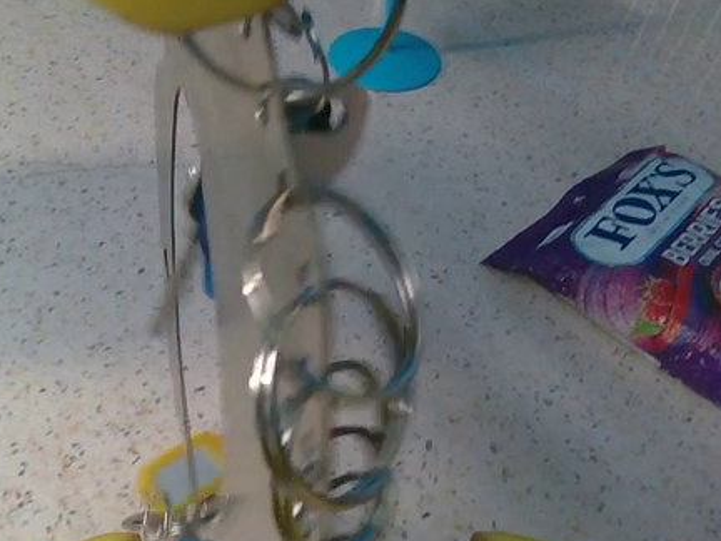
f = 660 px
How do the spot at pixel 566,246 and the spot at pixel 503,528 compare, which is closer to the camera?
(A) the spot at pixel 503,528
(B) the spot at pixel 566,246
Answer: (A)
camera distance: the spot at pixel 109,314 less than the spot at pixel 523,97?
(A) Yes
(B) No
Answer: (A)
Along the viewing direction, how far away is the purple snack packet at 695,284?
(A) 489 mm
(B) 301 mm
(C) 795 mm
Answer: (B)
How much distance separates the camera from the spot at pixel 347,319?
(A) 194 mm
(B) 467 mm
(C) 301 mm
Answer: (C)
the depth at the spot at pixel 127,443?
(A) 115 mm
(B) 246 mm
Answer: (B)
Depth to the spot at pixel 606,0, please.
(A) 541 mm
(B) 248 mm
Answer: (A)
